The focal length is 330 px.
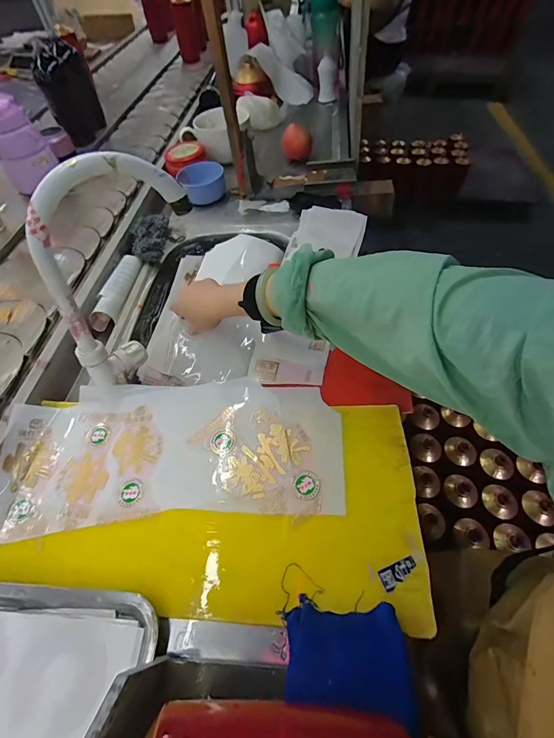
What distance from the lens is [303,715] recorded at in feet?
0.768

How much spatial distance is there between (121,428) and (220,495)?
0.577 ft

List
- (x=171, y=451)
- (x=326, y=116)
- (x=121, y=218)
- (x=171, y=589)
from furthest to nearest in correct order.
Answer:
(x=326, y=116), (x=121, y=218), (x=171, y=451), (x=171, y=589)

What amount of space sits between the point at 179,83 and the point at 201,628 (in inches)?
62.09

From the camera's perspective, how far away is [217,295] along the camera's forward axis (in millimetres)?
486

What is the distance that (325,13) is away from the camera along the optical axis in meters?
1.005

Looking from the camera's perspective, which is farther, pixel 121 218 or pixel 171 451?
pixel 121 218

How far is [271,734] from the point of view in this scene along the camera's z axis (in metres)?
0.220

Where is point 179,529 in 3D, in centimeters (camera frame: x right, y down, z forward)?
(-11.3, 18.6, 38.4)

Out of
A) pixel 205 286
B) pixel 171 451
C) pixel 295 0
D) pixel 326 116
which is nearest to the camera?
pixel 171 451

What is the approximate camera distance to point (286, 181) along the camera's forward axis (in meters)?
0.799

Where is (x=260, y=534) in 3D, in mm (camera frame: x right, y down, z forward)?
(-19, 187, 374)

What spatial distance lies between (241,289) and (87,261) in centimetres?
37.6

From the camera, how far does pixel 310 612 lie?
0.320 meters

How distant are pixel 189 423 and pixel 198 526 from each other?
0.135 meters

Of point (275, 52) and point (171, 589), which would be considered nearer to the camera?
point (171, 589)

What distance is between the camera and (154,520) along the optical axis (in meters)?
0.392

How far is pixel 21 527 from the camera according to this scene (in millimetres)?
401

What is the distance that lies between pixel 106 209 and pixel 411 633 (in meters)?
0.912

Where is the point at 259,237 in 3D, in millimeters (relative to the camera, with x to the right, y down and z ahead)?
(-38, -282, 714)

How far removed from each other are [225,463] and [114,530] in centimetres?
14.6

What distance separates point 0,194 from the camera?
2.484ft
